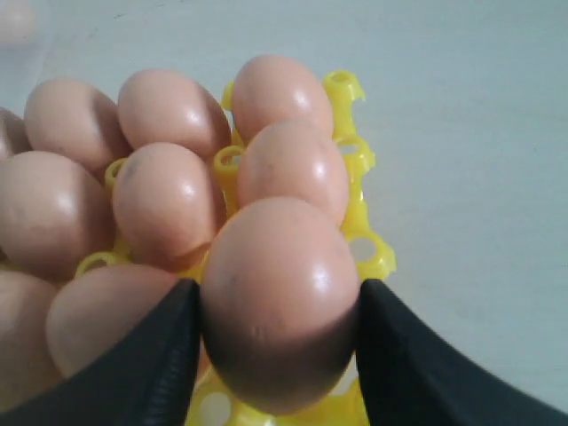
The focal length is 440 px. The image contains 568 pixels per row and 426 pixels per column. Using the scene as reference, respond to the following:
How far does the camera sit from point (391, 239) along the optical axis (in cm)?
19.9

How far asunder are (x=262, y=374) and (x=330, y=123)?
0.359 ft

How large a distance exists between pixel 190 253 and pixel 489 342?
0.384 ft

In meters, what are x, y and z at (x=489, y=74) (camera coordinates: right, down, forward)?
(0.118, -0.068, 0.251)

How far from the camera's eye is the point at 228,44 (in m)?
0.311

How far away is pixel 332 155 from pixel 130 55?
23.2cm

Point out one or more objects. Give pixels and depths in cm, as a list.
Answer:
- yellow tray (357,218): 16.3 cm
- brown egg (280,258): 9.9 cm

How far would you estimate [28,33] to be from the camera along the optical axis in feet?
1.165

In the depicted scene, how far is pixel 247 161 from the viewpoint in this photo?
15.0cm

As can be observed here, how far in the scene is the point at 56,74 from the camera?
1.047ft

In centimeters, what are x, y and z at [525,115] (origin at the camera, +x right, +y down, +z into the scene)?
(12.6, -4.0, 22.9)

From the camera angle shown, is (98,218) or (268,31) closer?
(98,218)

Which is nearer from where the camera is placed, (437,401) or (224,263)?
(437,401)

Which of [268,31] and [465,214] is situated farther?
[268,31]

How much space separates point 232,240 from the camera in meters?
0.105

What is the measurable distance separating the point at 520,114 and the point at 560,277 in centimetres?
9.3

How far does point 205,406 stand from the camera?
0.390 ft

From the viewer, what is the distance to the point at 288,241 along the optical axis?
0.332ft
